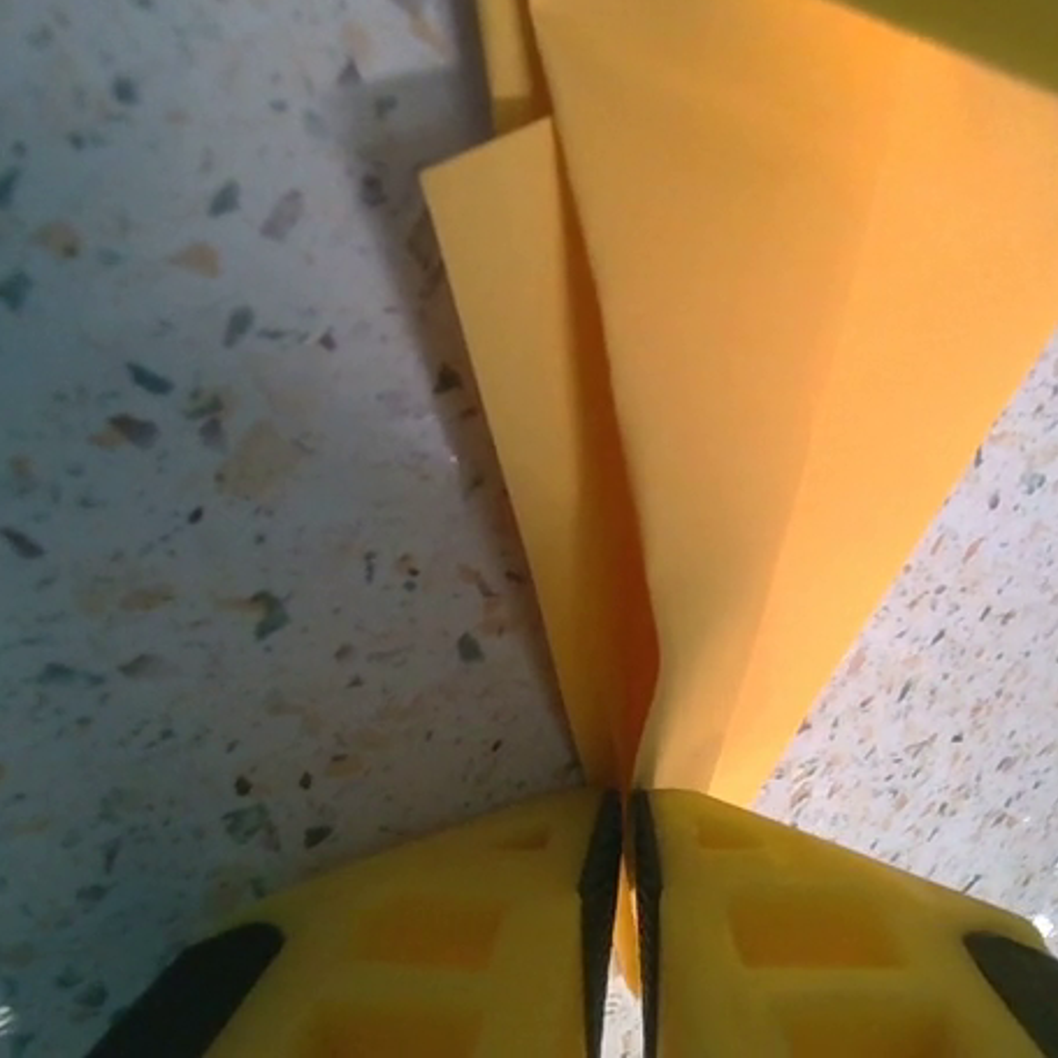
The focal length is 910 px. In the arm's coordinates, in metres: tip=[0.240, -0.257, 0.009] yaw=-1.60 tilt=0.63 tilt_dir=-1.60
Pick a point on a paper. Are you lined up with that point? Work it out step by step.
Paper: pixel (848, 223)
Spot straight below the gripper: (617, 828)
Offset right in the image ≈ 0.025 m
Offset up in the image ≈ 0.059 m
Image right, in the arm's axes = (cos(yaw), sin(yaw)) = (cos(-1.60), sin(-1.60)) = (-0.029, -1.000)
Image up, in the arm's axes = (-sin(yaw), cos(yaw)) = (1.000, -0.029)
Move = offset right × image right + offset up × image up = 0.025 × (-0.029, -1.000) + 0.059 × (1.000, -0.029) = (0.058, -0.027) m
Goal = tip + move = (0.240, -0.257) + (0.058, -0.027) = (0.298, -0.284) m
Length of the move = √(0.058² + (-0.027)²) = 0.064 m
Lined up (within 0.02 m)? 0.064 ≥ 0.02, so no
